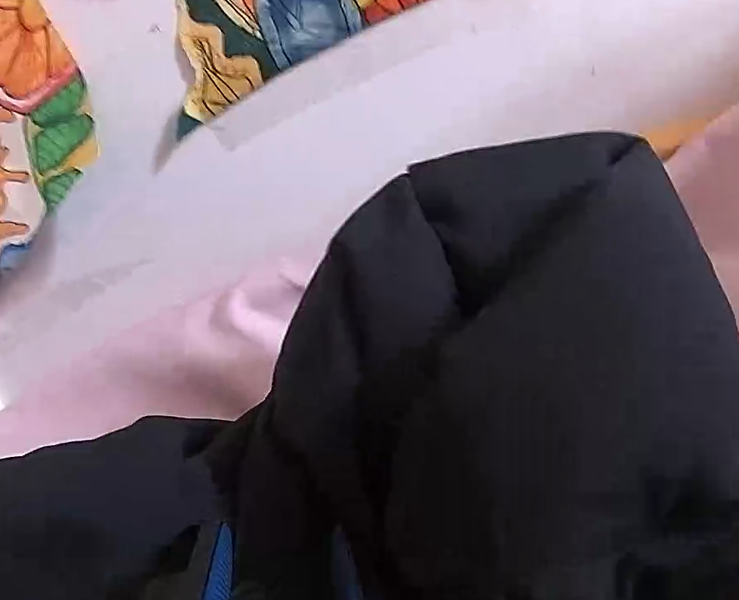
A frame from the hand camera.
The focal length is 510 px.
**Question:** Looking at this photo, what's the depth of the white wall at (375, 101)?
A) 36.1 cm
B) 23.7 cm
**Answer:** B

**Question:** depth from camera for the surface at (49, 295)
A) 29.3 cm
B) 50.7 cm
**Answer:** A

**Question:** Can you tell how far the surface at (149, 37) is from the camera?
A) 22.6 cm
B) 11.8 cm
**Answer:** A

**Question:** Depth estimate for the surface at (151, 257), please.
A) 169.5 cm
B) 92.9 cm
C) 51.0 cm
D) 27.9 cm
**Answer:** D

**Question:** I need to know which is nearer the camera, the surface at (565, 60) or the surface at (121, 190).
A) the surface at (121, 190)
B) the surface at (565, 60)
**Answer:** B

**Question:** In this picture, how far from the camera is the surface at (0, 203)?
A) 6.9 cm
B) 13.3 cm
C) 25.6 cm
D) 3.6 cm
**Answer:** C

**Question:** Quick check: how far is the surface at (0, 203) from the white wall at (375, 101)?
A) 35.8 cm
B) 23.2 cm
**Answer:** B

